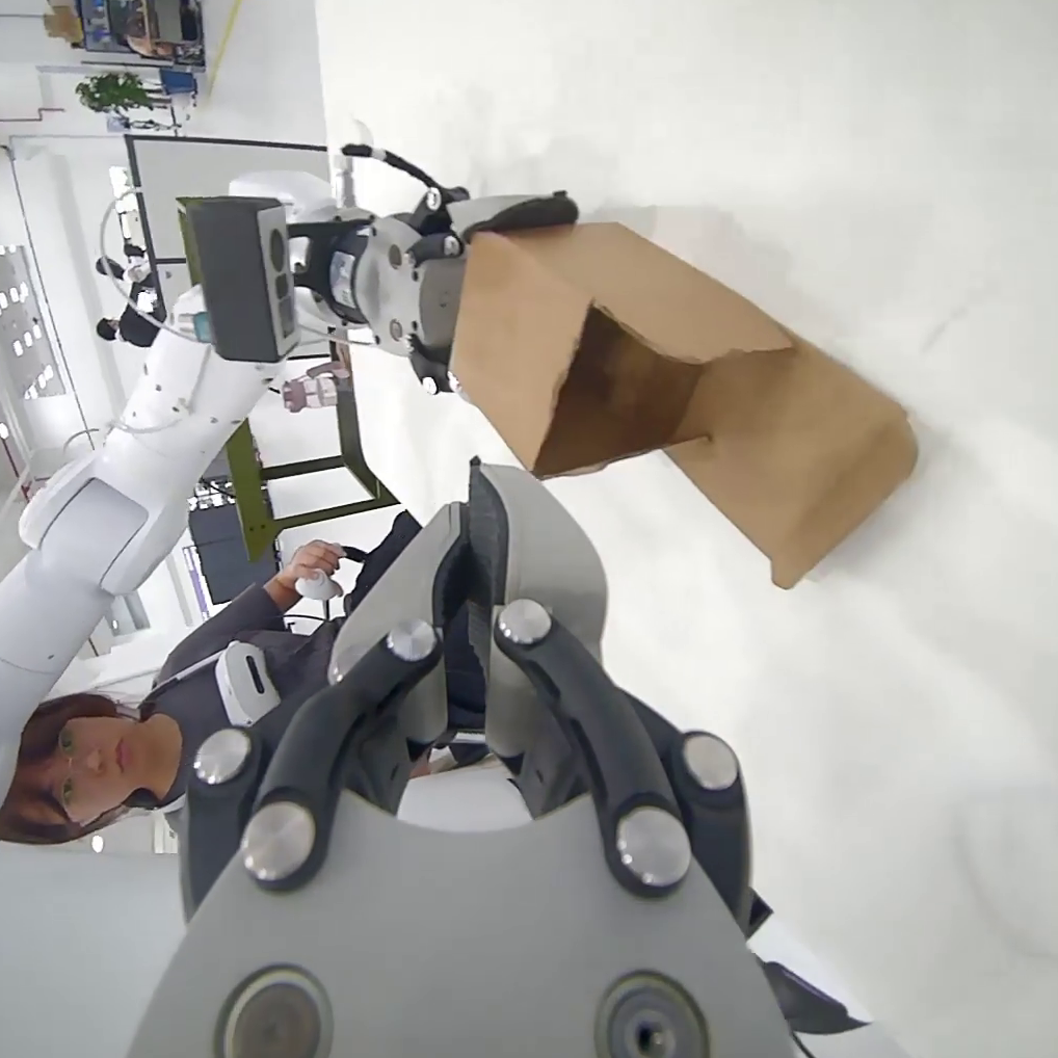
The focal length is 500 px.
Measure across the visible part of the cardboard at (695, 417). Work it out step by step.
Real size ≈ 19.1 cm
Endpoints: (464, 282), (865, 517)
Size in the image = √((865 − 464)² + (517 − 282)²) = 465 px
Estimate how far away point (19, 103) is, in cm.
434.4
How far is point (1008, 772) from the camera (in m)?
0.149
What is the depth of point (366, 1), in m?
0.410
